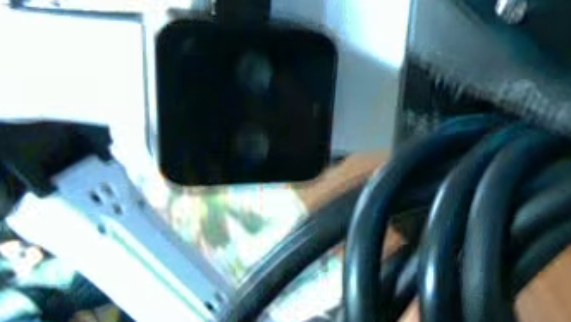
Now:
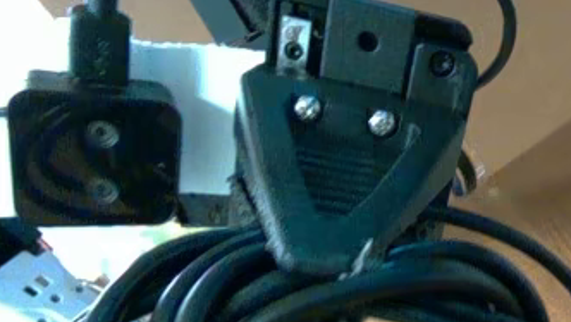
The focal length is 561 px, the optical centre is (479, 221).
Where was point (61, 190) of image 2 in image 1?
moved
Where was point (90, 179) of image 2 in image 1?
moved
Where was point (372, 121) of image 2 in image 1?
moved
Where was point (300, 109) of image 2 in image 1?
moved
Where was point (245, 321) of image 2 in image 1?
moved
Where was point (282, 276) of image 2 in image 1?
moved
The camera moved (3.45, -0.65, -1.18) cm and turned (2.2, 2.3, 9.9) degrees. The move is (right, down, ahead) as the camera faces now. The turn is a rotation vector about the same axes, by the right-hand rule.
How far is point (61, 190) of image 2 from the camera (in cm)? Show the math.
Same point in image 1: it moved, so can't triangulate
Estimated depth ≈ 16.5 cm
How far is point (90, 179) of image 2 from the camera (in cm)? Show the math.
Same point in image 1: it moved, so can't triangulate
Estimated depth ≈ 16.8 cm
